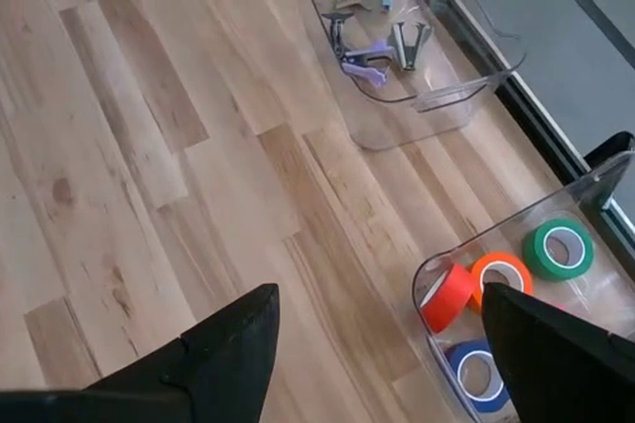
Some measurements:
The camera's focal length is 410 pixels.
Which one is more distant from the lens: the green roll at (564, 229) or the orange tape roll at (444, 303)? The green roll.
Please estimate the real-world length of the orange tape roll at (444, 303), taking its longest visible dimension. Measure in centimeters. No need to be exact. 6 centimeters.
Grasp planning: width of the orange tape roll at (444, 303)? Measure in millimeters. 32 millimeters.
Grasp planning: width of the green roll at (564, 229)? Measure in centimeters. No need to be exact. 7 centimeters.
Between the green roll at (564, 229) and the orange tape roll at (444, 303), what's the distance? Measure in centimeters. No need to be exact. 16 centimeters.
